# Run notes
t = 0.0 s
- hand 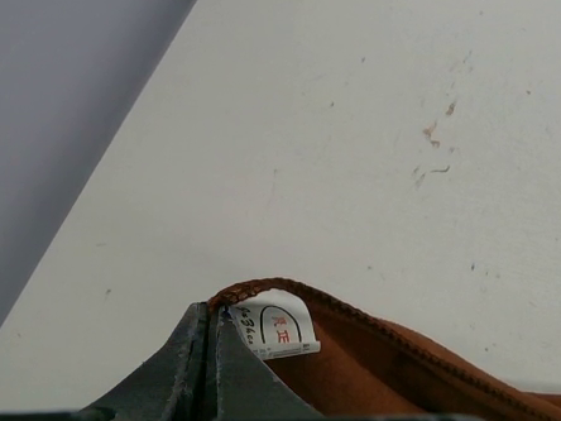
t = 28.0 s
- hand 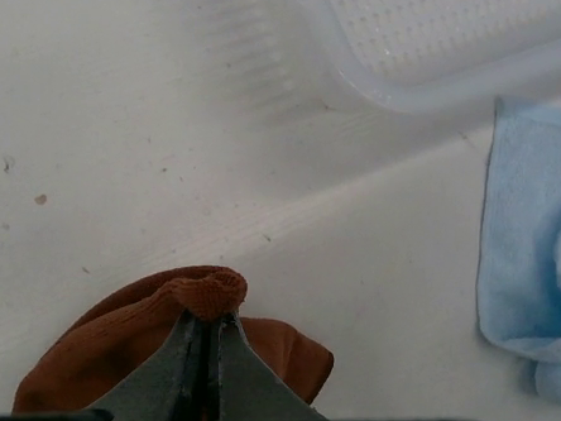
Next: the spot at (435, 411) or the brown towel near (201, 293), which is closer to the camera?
The brown towel near (201, 293).
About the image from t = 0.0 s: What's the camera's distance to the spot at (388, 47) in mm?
510 mm.
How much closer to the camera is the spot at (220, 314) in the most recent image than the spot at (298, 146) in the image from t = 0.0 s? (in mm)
335 mm.
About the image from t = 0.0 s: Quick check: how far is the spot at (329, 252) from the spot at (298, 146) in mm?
112 mm.
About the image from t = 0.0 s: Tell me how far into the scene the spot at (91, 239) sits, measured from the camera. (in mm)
443 mm.
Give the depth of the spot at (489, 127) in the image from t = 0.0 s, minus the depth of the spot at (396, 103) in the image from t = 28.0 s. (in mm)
234 mm.
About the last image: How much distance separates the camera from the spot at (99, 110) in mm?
285 mm.
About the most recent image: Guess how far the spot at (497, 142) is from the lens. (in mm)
348 mm.
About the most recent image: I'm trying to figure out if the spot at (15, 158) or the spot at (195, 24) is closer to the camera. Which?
The spot at (15, 158).
